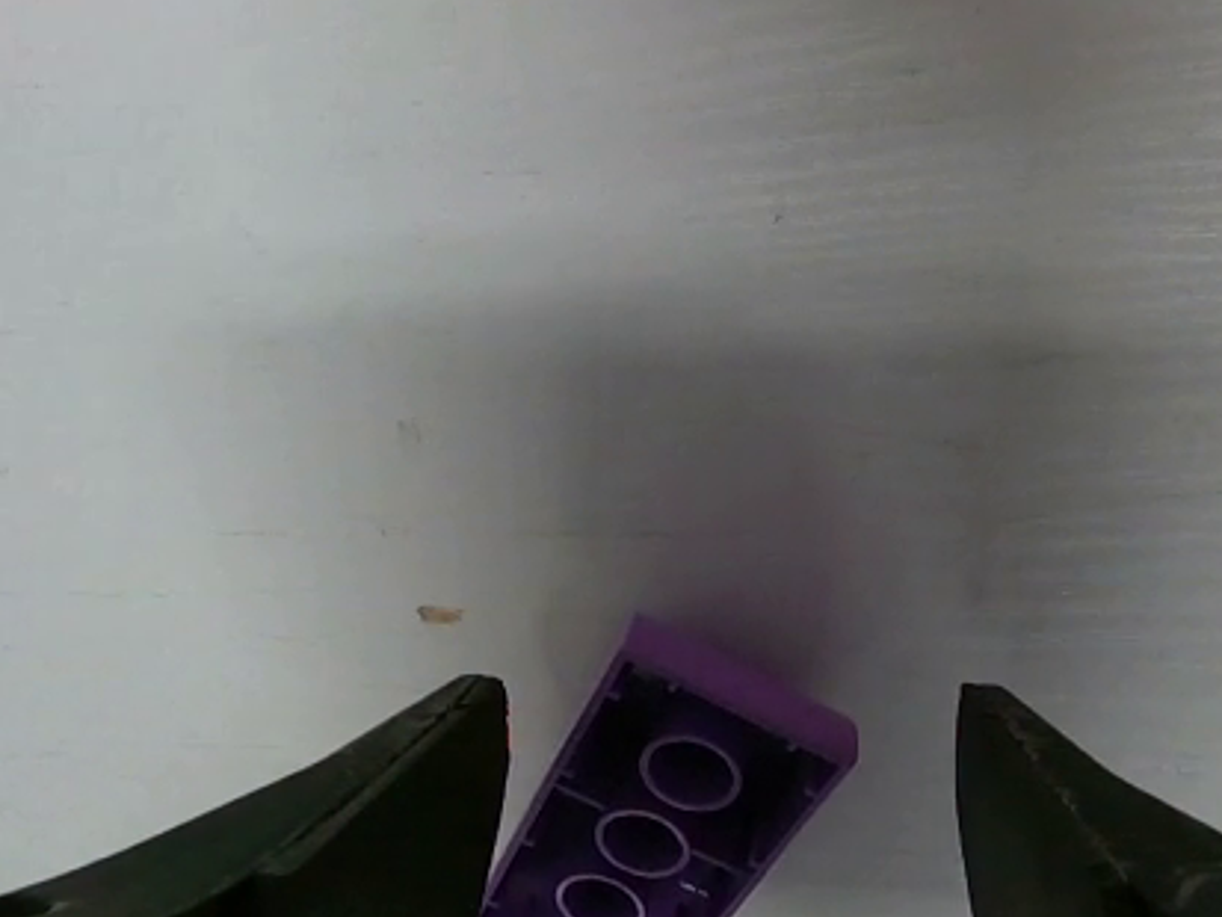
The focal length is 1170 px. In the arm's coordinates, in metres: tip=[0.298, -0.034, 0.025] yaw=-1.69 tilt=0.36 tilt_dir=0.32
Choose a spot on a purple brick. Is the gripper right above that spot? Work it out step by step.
Purple brick: pixel (693, 767)
Spot straight below the gripper: (726, 703)
Gap right in the image ≈ -0.003 m
Gap up in the image ≈ -0.006 m
Image right, in the arm's axes = (cos(yaw), sin(yaw)) = (cos(-1.69), sin(-1.69)) = (-0.119, -0.993)
Image up, in the arm's axes = (-sin(yaw), cos(yaw)) = (0.993, -0.119)
Move = gap right * image right + gap up * image up = -0.003 * (-0.119, -0.993) + (-0.006) * (0.993, -0.119) = (-0.006, 0.004) m
New position = tip + move = (0.298, -0.034) + (-0.006, 0.004) = (0.292, -0.030) m
Distance to move = sqrt((-0.006)^2 + 0.004^2) = 0.007 m
Lined up (within 0.02 m)? 0.007 < 0.02, so yes
